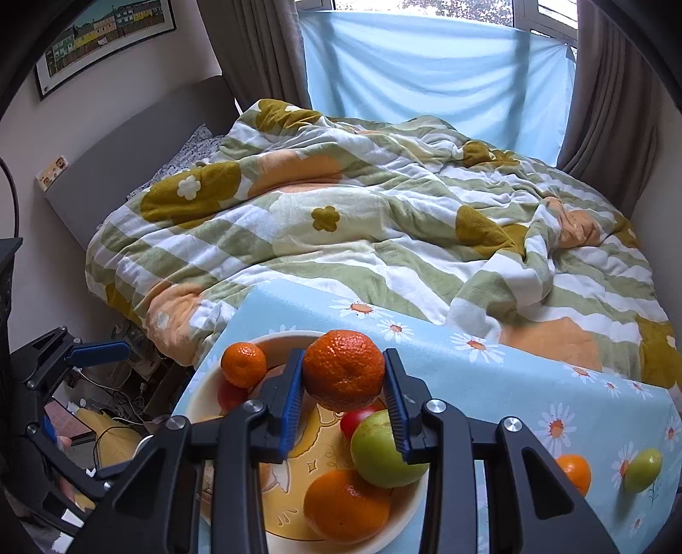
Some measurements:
The estimated distance from the tangerine at 343,369 to point 141,154 is 121.5 centimetres.
The estimated distance from point 147,168 to point 544,193 is 147.2 centimetres.
The estimated distance from point 357,222 to point 395,393 is 52.4 centimetres.
The estimated distance from point 241,388 to point 294,195 is 52.8 centimetres.
In camera coordinates, point 357,222 has a depth of 57.5 centimetres.
The depth of point 141,154 is 74.0 centimetres.
The depth of the tangerine at 343,369 is 9.9 centimetres.
